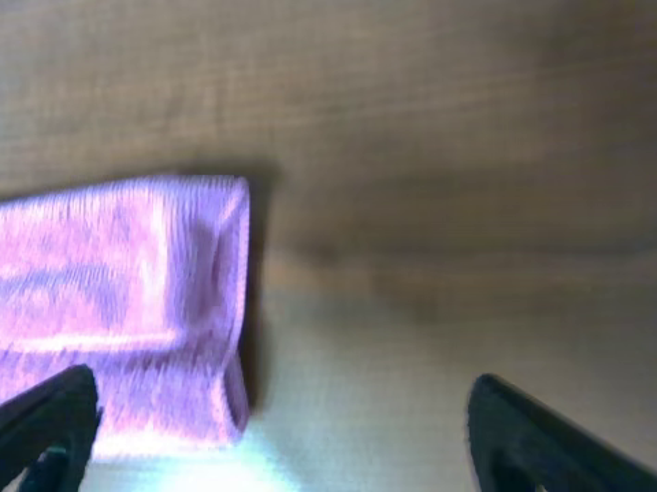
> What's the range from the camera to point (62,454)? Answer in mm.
I'd say 77 mm.
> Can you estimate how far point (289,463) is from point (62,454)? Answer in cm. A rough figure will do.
I'd say 10 cm.
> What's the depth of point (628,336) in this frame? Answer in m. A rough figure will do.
About 0.16 m.
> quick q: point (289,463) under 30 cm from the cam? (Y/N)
Y
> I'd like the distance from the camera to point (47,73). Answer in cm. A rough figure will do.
Approximately 21 cm.
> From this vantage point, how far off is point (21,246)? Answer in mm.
Close to 174 mm.
